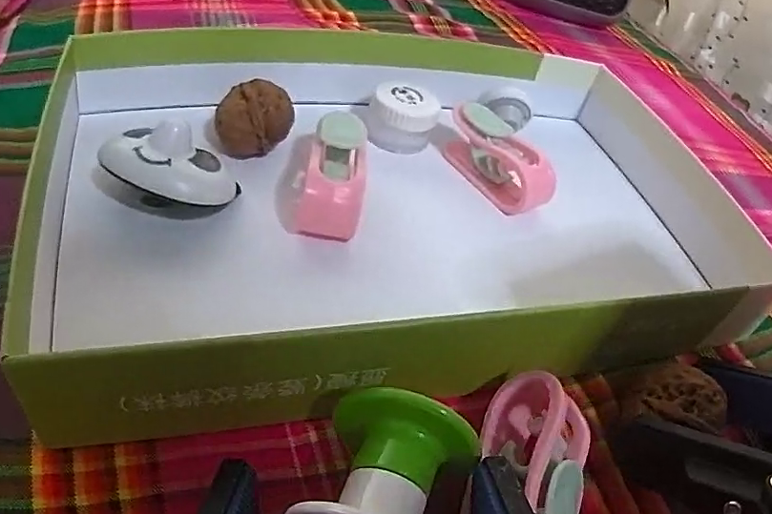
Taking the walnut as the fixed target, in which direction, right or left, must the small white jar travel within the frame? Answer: left
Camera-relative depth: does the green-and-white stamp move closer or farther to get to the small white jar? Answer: farther
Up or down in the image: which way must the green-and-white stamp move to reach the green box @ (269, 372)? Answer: up
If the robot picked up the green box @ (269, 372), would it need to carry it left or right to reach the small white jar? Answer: right
